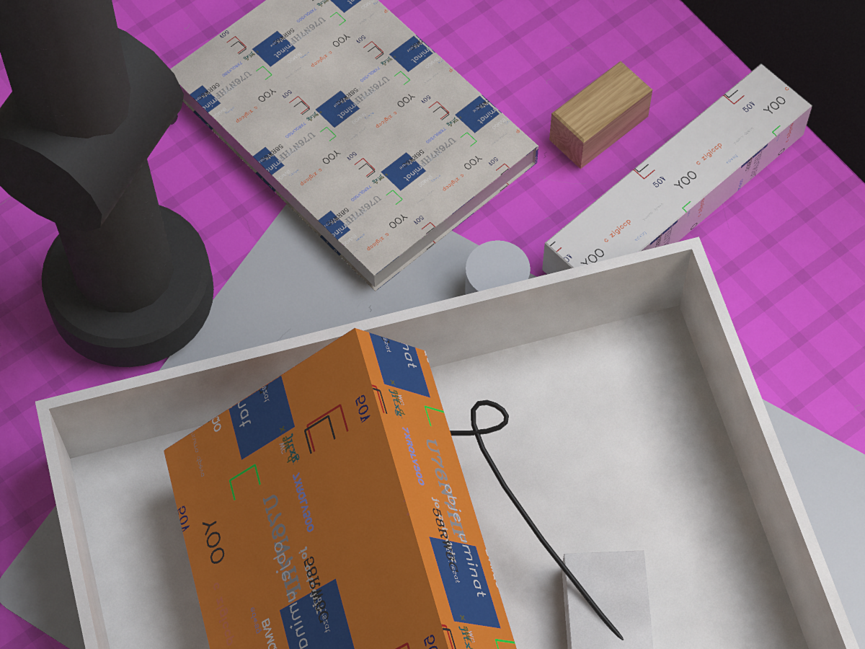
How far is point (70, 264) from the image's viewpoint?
117.6 cm

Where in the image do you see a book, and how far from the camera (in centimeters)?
(355, 126), 127.3 centimeters

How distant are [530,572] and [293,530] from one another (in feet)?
0.537

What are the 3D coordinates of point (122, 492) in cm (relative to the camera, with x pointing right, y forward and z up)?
(-18.5, 117.8, -10.1)

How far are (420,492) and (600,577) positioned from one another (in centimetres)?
14.7

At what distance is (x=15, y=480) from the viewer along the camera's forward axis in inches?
46.72

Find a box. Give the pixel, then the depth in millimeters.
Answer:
(686, 175), 1238 millimeters

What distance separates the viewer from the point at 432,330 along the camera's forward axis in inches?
46.09

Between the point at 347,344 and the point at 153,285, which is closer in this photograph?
the point at 347,344

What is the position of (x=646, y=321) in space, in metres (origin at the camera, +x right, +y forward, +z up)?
(0.134, 1.229, 0.002)

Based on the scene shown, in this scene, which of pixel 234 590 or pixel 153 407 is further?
pixel 153 407

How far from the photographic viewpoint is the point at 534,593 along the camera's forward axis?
1148 millimetres

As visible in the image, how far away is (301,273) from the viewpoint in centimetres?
124.9

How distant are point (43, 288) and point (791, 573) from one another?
0.480 meters

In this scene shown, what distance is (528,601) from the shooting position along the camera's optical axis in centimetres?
114.6

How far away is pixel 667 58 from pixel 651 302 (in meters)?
0.196

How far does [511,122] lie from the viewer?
1275mm

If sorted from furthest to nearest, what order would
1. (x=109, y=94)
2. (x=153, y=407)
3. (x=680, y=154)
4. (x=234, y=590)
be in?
(x=680, y=154)
(x=153, y=407)
(x=234, y=590)
(x=109, y=94)

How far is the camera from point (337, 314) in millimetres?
1235
